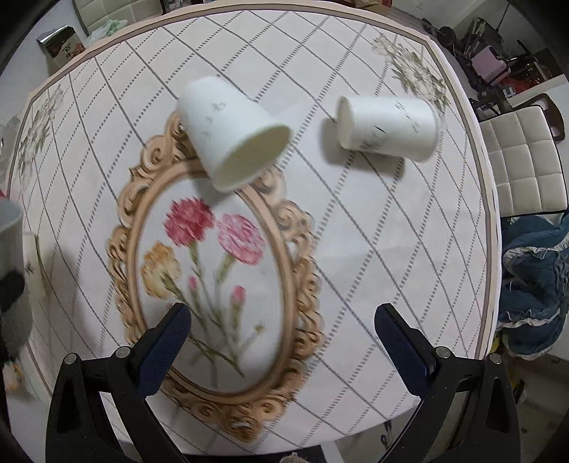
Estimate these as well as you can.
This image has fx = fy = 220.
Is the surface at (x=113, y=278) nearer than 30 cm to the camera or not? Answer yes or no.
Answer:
Yes
